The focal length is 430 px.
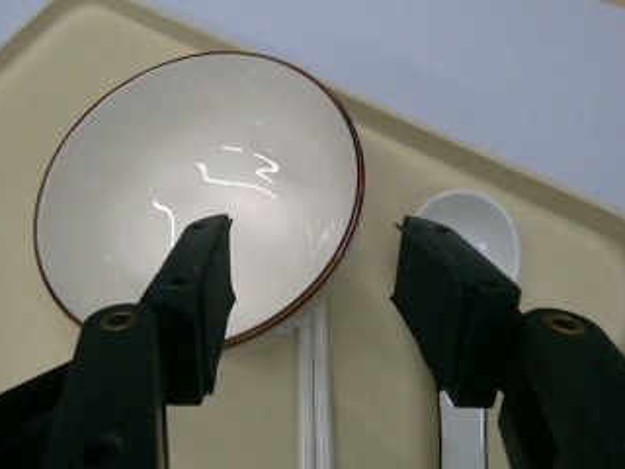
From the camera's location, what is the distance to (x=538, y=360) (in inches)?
2.71

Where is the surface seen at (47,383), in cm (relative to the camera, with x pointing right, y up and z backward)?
(-4.3, -2.5, -6.6)

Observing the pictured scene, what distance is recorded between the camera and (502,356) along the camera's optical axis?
0.081 metres

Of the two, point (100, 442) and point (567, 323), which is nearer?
point (100, 442)

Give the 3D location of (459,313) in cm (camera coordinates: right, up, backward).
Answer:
(2.7, -1.4, -7.9)

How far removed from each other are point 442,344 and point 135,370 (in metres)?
0.059

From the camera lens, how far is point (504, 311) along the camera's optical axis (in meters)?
0.077

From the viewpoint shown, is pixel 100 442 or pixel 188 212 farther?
pixel 188 212

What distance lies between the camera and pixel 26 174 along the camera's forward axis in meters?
0.249

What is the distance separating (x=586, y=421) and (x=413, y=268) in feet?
0.149

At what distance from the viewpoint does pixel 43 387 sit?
6.5 cm

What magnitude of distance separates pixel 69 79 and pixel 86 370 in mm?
273

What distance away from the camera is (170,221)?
0.216 meters

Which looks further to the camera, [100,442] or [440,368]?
[440,368]

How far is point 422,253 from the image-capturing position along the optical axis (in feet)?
0.310

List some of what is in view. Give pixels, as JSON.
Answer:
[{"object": "white ceramic spoon", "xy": [471, 221]}]

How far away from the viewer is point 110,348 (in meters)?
0.064

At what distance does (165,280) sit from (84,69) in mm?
257
